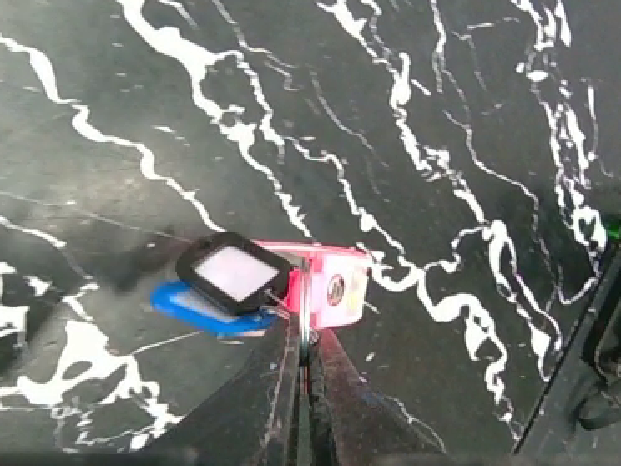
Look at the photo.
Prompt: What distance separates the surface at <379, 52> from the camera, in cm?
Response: Around 26.4 cm

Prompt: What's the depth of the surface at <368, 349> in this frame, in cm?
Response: Around 27.6 cm

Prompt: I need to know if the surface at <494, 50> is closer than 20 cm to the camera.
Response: Nope

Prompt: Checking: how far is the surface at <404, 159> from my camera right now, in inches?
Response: Around 11.0 in

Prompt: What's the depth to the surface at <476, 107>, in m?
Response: Around 0.306 m

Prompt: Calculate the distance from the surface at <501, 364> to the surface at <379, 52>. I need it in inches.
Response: Around 6.9 in

